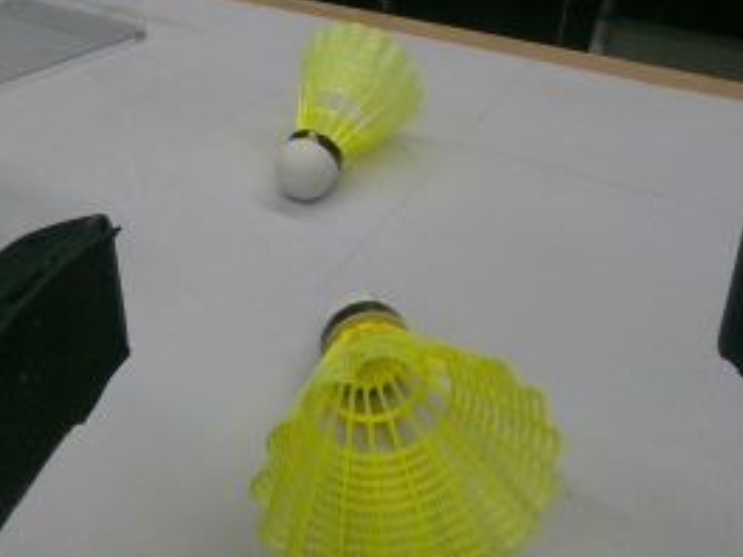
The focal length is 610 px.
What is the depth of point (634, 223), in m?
0.27
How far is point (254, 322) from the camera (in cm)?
20.9
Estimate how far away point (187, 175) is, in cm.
28.6
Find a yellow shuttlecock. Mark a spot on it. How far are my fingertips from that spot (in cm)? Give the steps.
Where the fingertips would meet: at (419, 255), depth ~ 11.2 cm
Yellow shuttlecock: at (361, 85), depth ~ 27.8 cm
Forward = object depth - fingertip depth = 27.8 - 11.2 = 16.6 cm
Right of the fingertips ~ -1.3 cm
Down from the fingertips ~ -6.7 cm
Distance = sqrt(forward**2 + right**2 + down**2) = sqrt(16.6**2 + (-1.3)**2 + (-6.7)**2) = 17.9 cm
